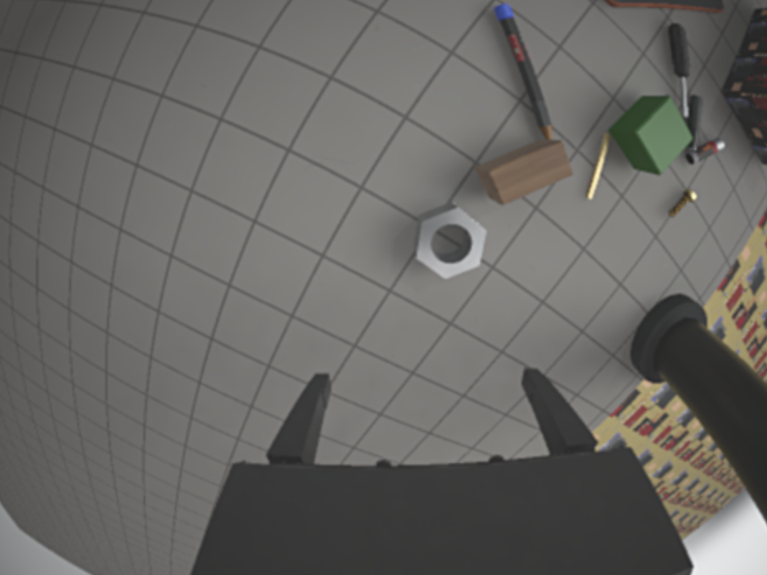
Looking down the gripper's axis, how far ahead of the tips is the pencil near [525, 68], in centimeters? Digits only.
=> 8.7
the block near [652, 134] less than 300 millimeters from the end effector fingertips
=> Yes.
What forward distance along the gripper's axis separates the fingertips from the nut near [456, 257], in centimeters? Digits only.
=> 8.5
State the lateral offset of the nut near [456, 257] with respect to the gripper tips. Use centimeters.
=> 2.3 right
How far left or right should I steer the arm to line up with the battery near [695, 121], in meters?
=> 0.206 right
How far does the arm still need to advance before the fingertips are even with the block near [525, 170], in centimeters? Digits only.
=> 6.9
